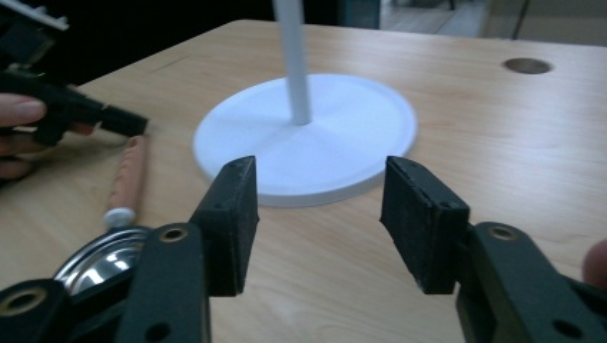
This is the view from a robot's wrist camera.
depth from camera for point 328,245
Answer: about 201 mm
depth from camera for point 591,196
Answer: about 208 mm
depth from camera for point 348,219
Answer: about 215 mm
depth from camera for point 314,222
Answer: about 217 mm
